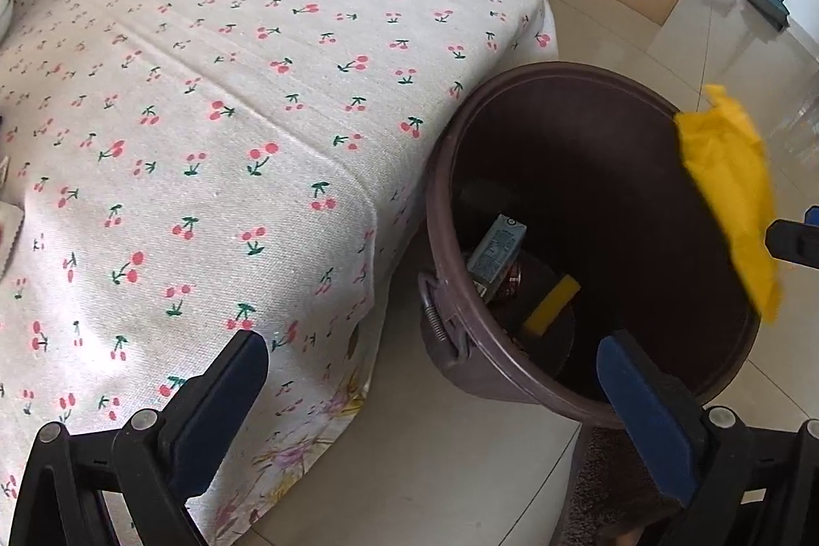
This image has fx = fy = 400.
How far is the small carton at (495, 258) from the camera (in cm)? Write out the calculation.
True size ≈ 4.1 cm
Opposite edges: (476, 247), (510, 267)
Apparent size = √((510 - 476)² + (267 - 247)²) = 39 px
Depth = focal length × true size / apparent size = 400 × 4.1 / 39 = 42.1 cm
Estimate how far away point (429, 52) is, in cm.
21.7
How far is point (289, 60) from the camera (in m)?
0.200
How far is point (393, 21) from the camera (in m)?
0.232
